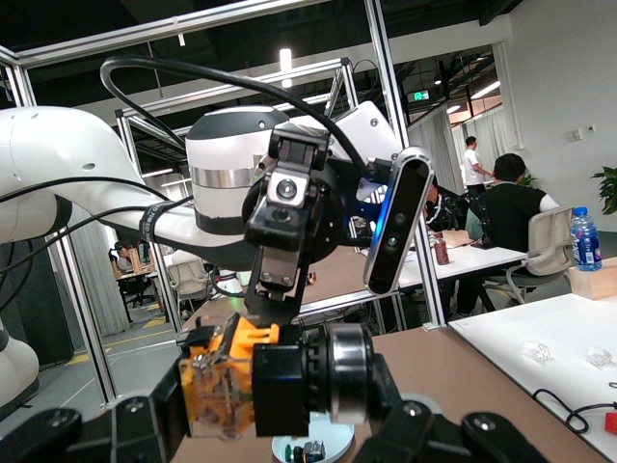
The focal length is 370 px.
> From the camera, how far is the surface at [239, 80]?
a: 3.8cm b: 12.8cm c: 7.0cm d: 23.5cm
d
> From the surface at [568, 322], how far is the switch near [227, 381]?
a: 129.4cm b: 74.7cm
a
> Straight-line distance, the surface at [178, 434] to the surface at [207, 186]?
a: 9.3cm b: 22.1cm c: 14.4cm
b
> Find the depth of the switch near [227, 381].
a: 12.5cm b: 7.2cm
a
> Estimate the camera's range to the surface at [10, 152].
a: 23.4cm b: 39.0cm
b
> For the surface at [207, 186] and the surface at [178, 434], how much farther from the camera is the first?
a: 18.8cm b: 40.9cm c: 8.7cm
a
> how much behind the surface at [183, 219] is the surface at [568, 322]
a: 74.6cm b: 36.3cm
a
